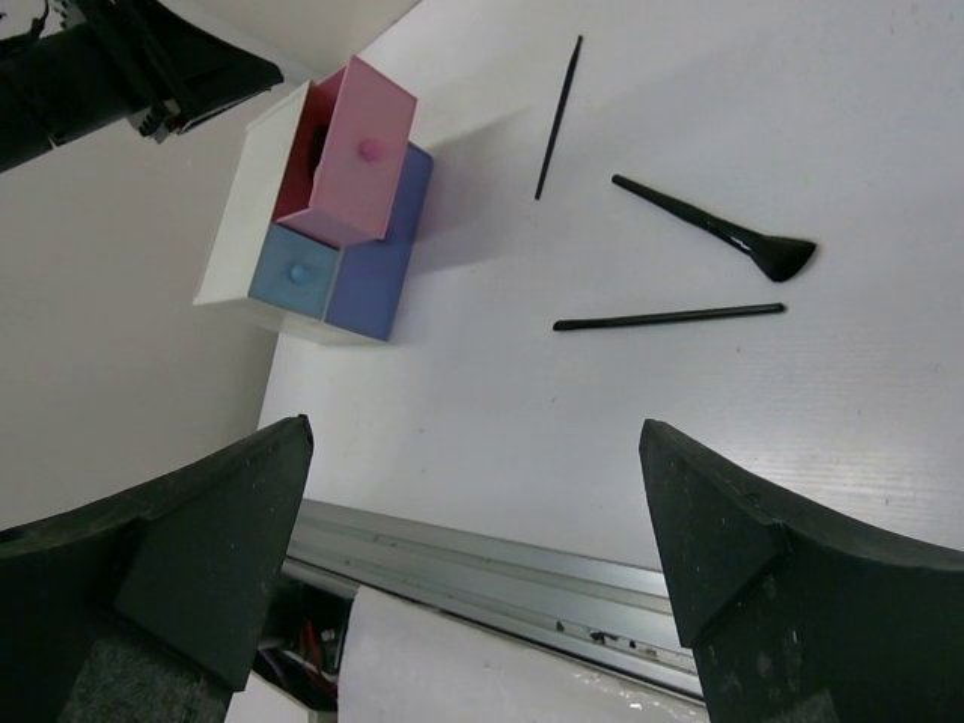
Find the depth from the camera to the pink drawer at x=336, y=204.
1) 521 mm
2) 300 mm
1) 521 mm
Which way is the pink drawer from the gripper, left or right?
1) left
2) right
1) left
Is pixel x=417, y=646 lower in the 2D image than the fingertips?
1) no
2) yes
2) yes
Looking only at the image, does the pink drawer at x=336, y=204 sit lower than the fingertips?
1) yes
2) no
2) no
